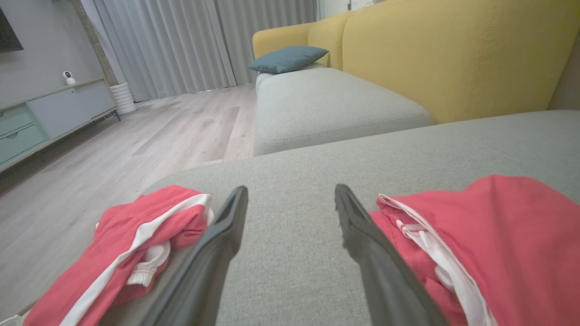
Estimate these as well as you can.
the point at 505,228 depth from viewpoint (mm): 203
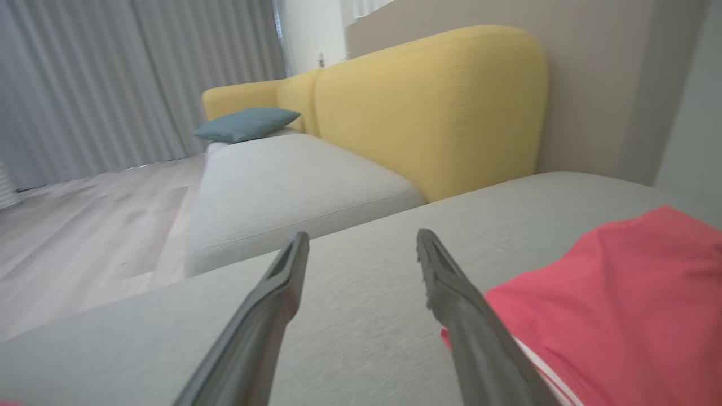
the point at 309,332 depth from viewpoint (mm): 254
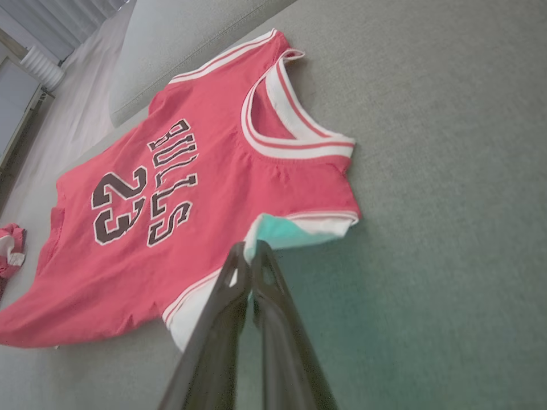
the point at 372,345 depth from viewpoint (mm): 173
